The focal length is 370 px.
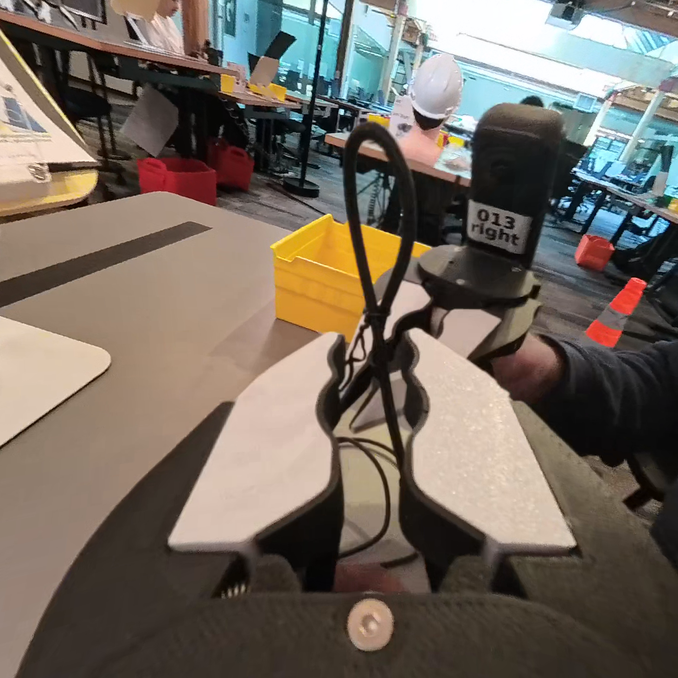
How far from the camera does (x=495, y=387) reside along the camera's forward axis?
94 mm

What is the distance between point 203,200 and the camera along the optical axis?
9.440 feet

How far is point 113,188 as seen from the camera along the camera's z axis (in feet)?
9.520

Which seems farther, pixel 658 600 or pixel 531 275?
pixel 531 275

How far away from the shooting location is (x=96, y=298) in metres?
0.499

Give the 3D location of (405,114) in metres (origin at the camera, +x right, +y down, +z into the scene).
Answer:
(0.325, -1.046, 1.809)

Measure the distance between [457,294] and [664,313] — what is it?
268.1 cm

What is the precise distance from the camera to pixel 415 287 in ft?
0.736

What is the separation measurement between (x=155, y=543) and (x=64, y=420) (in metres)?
0.341

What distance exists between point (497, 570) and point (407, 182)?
0.362 ft

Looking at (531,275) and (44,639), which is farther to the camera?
(531,275)

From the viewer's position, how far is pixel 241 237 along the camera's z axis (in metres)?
0.759

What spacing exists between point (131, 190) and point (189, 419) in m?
3.114

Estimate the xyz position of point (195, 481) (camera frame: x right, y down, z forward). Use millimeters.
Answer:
(-28, 28, 74)

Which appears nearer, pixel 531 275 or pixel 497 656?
pixel 497 656

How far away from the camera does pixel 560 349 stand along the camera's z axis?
0.325 metres

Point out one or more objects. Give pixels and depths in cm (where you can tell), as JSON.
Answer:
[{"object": "thin black cable", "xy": [387, 497]}, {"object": "yellow bin", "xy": [323, 272], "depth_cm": 46.5}, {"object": "orange cone", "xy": [617, 315], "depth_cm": 119.1}, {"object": "grey table", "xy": [169, 306], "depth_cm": 51.3}]

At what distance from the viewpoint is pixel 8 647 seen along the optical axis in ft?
0.682
